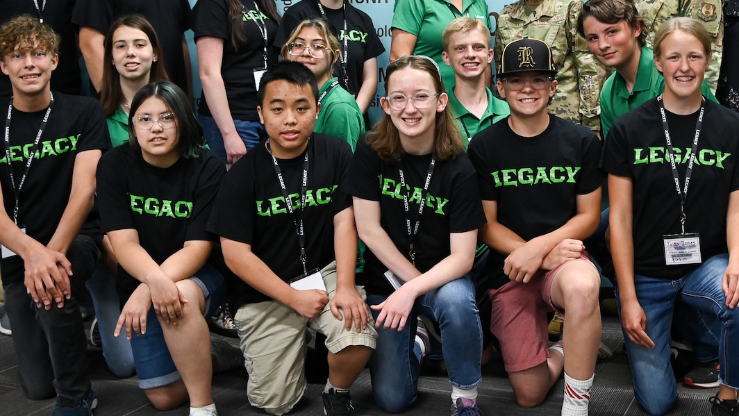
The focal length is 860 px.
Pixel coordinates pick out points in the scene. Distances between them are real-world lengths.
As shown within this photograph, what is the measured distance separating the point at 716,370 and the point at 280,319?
60.0 inches

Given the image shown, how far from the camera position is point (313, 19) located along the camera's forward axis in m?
3.42

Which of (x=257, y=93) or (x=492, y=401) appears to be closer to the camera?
(x=492, y=401)

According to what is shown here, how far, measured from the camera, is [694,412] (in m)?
2.69

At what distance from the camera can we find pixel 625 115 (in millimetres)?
2667

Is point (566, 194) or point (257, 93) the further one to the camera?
point (257, 93)

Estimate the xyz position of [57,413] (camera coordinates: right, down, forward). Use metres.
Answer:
(-0.96, 0.64, 2.86)

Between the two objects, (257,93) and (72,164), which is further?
(257,93)

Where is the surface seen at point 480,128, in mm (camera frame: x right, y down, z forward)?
(409, -293, 3127)

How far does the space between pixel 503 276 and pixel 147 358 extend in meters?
1.18

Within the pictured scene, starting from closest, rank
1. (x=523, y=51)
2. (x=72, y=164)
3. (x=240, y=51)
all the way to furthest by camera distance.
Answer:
(x=523, y=51)
(x=72, y=164)
(x=240, y=51)

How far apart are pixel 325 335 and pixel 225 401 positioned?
493 millimetres

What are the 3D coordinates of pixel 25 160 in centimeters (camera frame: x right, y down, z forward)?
(-119, -17, 315)

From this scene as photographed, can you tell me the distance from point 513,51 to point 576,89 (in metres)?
0.96

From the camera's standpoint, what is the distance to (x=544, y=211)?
2747 mm

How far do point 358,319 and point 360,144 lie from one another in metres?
0.55

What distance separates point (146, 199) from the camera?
115 inches

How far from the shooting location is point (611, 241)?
263cm

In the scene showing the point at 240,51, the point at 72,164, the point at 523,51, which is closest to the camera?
the point at 523,51

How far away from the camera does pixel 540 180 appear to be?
273cm

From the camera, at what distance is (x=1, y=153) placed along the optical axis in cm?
315

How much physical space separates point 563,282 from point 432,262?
459mm

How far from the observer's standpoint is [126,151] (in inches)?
117
